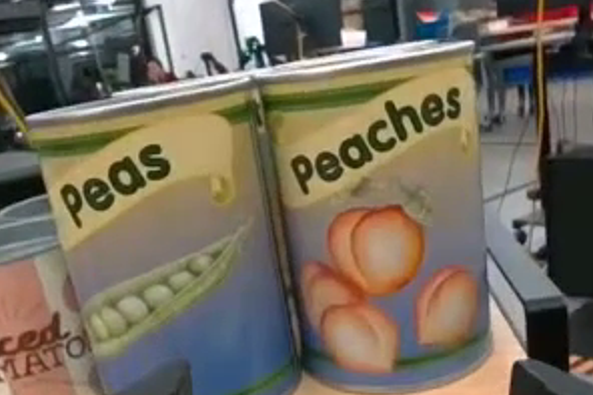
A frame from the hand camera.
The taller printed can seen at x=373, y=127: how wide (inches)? 2.3 in
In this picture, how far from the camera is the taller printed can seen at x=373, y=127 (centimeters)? 17.6 cm
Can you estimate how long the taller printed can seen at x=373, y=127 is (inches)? 3.9 in
